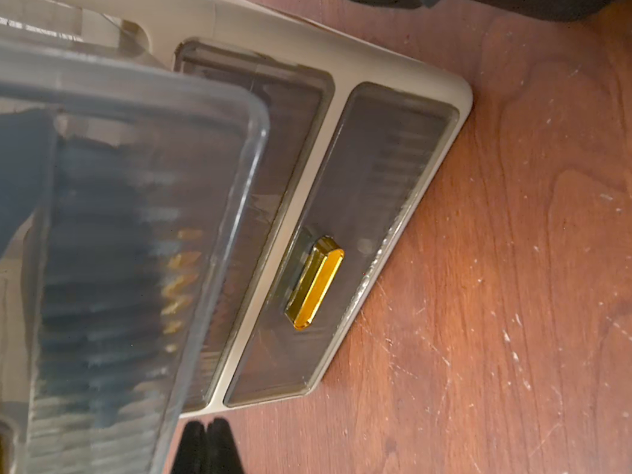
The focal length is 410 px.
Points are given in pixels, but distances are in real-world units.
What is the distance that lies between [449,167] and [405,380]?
10.7cm

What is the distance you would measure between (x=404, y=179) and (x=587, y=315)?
0.268 ft

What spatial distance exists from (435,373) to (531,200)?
8.9cm

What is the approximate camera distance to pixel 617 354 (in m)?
0.176

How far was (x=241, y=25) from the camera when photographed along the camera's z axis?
0.126 metres

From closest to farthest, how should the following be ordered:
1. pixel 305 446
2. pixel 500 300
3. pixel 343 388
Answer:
pixel 500 300
pixel 343 388
pixel 305 446

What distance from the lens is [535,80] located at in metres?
0.193

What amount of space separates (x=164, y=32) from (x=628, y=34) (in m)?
0.162

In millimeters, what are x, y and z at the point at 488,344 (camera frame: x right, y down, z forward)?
(73, 44, 209)

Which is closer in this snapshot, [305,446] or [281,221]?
[281,221]

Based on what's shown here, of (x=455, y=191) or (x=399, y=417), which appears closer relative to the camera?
(x=455, y=191)

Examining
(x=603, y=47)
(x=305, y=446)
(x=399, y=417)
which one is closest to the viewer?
(x=603, y=47)

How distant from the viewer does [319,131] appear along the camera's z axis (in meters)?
0.164

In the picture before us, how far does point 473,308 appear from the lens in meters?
0.214

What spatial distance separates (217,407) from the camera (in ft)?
0.767

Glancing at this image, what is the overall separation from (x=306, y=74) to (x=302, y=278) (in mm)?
95

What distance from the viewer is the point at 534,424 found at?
0.643ft

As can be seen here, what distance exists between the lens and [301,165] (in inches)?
6.67

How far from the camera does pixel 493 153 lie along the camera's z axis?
0.206 meters

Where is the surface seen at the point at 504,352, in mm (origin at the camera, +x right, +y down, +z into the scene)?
(77, 45, 204)

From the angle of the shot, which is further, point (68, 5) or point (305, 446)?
point (305, 446)

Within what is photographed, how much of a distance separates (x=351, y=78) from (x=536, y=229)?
9.7 cm

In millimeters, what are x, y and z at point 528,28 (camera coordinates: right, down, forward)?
(86, -82, 195)
